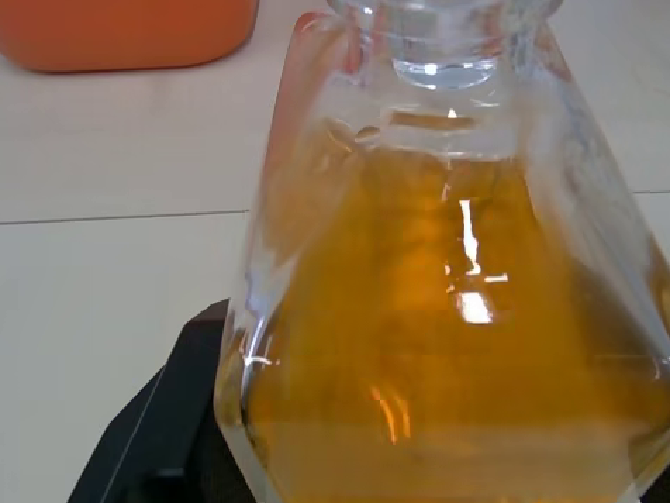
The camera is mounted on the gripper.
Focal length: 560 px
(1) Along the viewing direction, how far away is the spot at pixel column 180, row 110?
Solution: 32.0 centimetres
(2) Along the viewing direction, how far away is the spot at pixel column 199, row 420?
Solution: 6.3 centimetres
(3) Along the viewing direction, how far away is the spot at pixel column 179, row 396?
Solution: 6.6 centimetres
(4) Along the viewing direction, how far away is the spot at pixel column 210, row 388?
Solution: 6.6 centimetres
